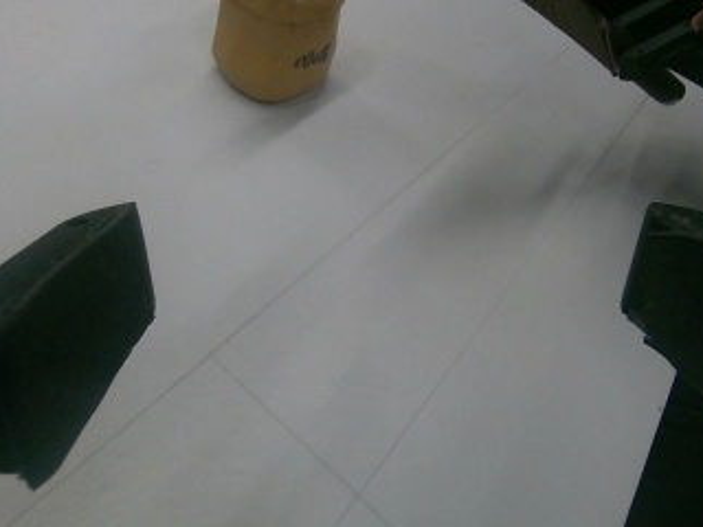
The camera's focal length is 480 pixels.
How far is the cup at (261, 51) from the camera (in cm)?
32.1
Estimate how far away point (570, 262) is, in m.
0.32
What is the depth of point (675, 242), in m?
0.07
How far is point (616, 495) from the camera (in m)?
0.23
